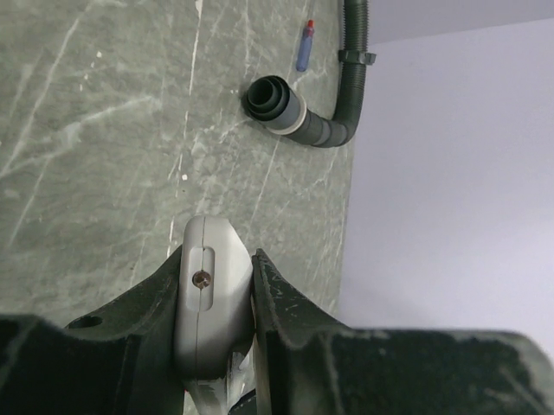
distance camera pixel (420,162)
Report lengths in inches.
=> 33.9 in
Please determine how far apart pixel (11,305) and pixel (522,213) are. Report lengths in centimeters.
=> 85.3 cm
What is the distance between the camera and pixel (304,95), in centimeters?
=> 59.4 cm
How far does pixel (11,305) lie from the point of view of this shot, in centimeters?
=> 20.6 cm
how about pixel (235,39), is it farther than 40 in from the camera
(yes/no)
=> no
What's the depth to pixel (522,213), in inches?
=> 30.5 in
